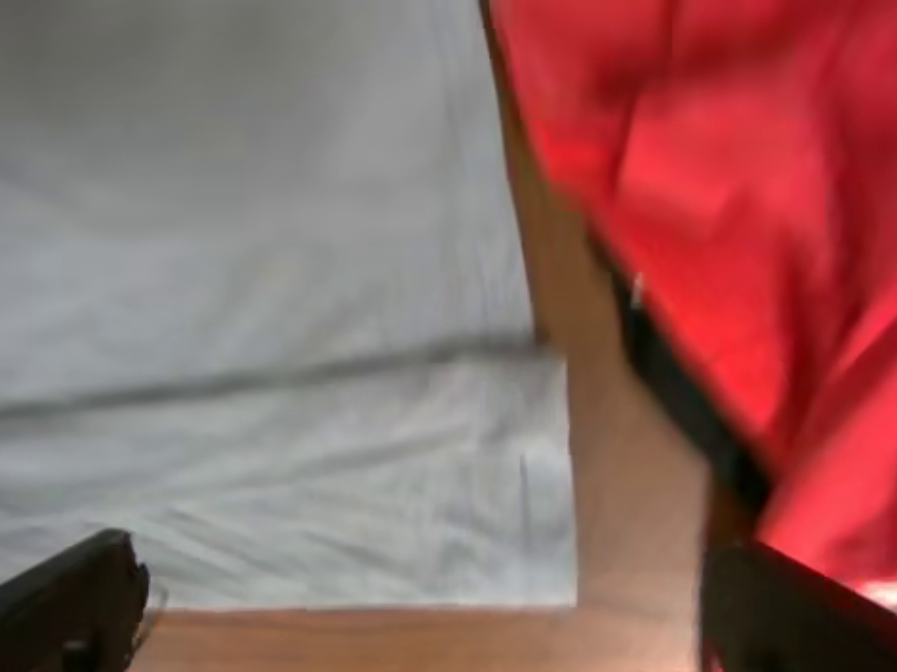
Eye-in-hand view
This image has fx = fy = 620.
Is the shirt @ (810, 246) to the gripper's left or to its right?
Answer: Right
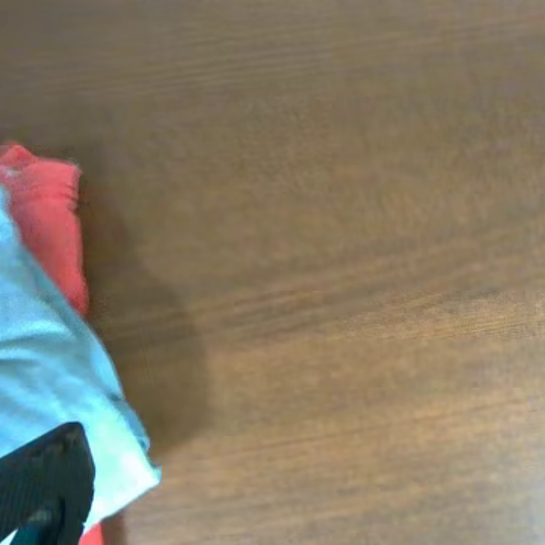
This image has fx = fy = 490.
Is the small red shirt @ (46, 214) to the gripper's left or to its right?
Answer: Left
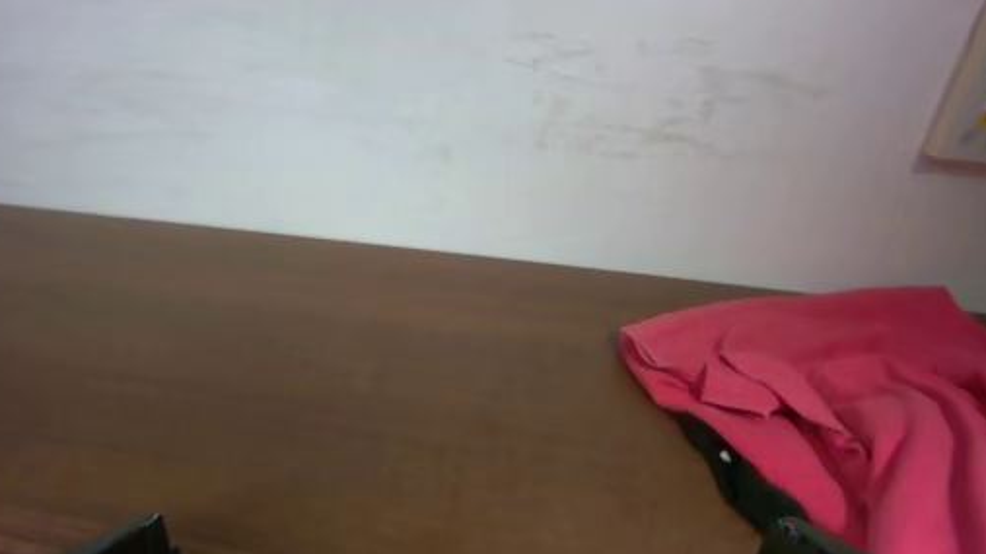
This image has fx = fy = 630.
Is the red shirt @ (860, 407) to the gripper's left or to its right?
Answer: Right
